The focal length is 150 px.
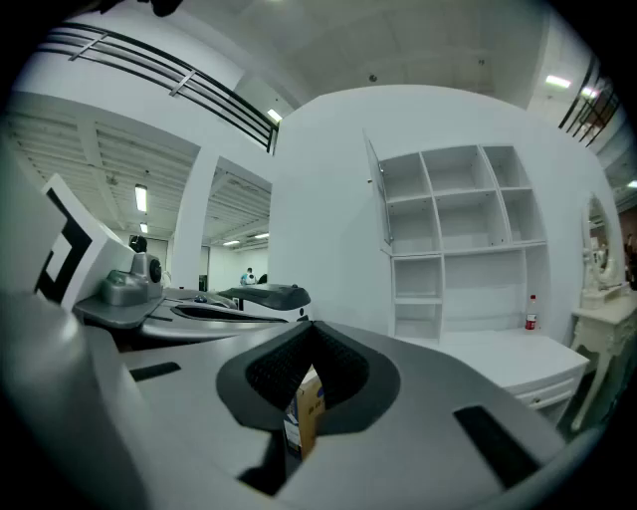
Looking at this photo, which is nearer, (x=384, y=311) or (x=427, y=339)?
(x=427, y=339)

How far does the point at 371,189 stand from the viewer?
3.723 feet

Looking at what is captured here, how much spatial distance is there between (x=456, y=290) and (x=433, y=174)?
818 millimetres

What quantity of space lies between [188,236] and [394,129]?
2.034 metres

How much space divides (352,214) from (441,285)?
81.7 centimetres

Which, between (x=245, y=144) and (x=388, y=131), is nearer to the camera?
(x=388, y=131)

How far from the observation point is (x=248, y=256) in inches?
208.21

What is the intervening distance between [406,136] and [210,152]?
185.1 cm

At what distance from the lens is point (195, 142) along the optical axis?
102.5 centimetres

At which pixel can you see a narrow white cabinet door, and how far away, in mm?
(376,189), 609 mm

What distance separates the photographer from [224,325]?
8.7 cm

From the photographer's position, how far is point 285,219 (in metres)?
1.637

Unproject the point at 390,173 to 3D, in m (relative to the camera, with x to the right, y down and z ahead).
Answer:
(0.539, -0.571, 0.977)

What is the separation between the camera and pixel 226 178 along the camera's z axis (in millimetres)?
1772

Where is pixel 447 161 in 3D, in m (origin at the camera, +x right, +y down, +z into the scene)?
(0.880, -0.605, 0.741)

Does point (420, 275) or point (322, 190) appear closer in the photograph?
point (420, 275)

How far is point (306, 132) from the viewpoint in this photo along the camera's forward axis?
1683 mm

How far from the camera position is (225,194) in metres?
2.404
